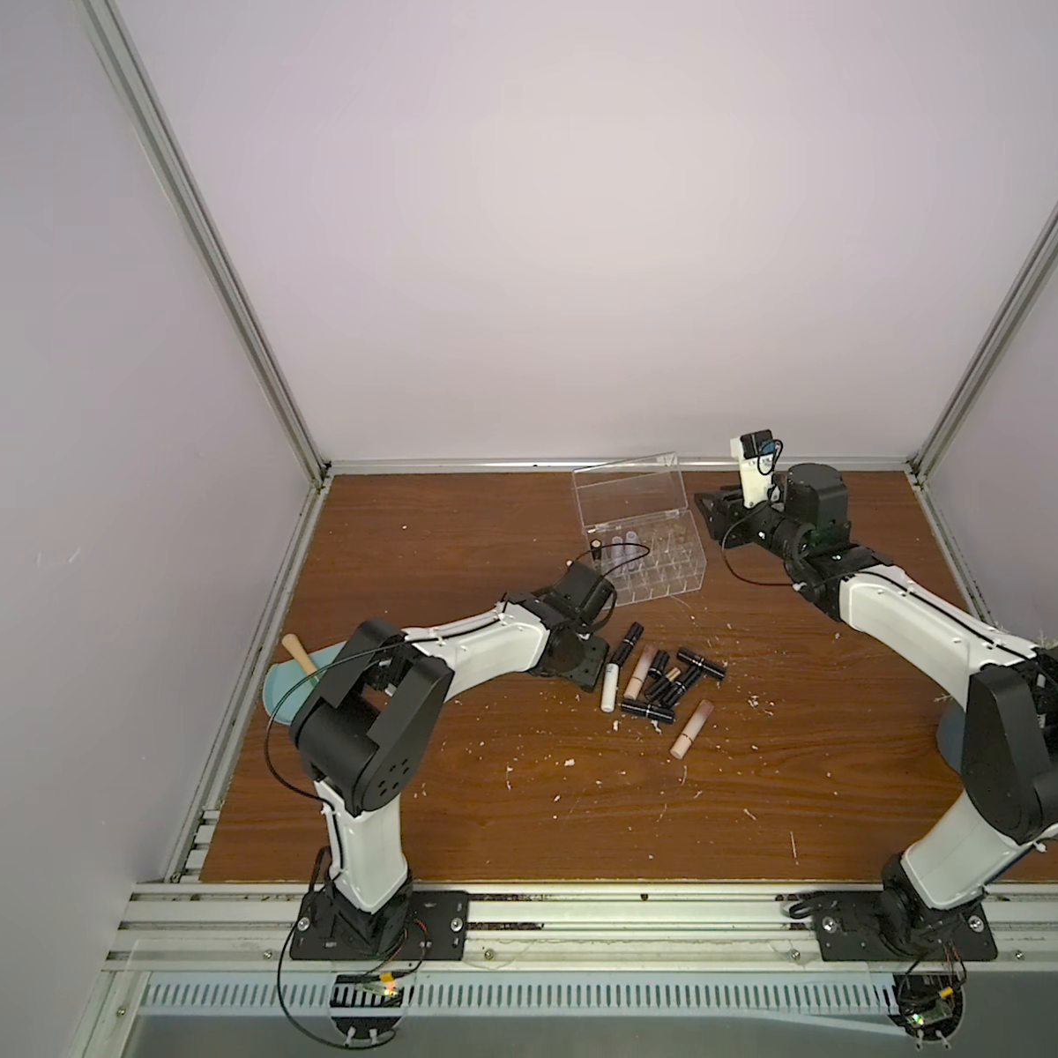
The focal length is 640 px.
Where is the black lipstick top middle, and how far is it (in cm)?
(635, 632), 98.7 cm
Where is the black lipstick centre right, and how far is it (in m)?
(669, 699), 0.917 m
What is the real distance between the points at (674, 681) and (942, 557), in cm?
56.9
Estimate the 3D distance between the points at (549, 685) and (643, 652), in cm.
14.8
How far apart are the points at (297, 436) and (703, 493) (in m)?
0.770
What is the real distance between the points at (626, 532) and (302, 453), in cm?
65.0
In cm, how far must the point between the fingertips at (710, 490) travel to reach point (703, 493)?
3.6
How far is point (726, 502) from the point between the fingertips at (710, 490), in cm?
10.5
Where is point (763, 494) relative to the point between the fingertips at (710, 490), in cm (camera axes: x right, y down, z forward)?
4.8, 0.9, -9.7
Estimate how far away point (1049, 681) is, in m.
0.506
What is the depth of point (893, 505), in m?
1.207
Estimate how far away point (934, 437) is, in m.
1.200
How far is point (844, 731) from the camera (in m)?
0.923
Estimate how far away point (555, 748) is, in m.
0.888
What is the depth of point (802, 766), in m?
0.869
